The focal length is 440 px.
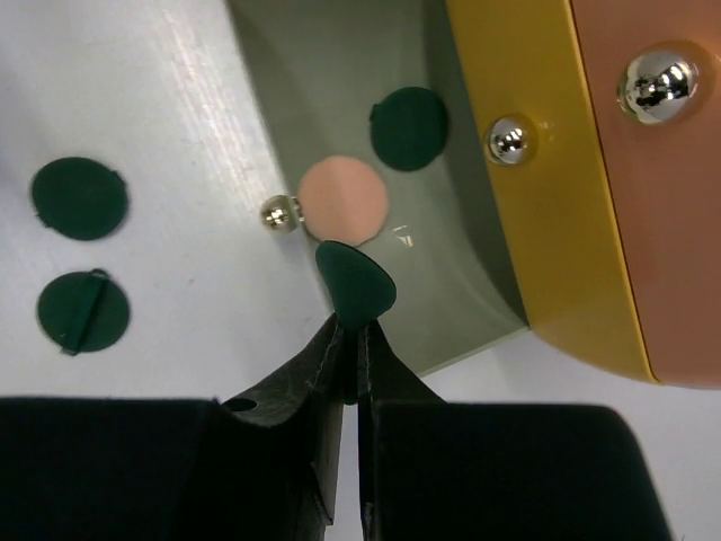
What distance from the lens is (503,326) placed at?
0.846ft

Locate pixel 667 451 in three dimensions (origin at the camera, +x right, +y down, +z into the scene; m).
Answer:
(0.271, 0.168, 0.398)

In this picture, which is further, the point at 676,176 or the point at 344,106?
the point at 344,106

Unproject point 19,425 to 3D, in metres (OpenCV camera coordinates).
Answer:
(-0.026, 0.012, 0.033)

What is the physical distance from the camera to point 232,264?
30.2 cm

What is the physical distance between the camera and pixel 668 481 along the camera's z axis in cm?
40.2

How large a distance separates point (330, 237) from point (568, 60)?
16.8cm

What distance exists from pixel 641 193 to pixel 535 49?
69 millimetres

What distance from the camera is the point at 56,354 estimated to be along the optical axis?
11.18 inches

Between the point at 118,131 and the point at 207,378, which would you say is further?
the point at 207,378

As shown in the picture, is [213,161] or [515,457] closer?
[515,457]

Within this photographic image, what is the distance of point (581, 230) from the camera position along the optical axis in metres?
0.180

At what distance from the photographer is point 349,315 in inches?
5.55

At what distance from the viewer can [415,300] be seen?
0.284m

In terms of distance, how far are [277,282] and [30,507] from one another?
28.4 centimetres

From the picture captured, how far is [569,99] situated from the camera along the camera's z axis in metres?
0.162

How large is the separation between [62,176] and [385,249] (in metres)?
0.207
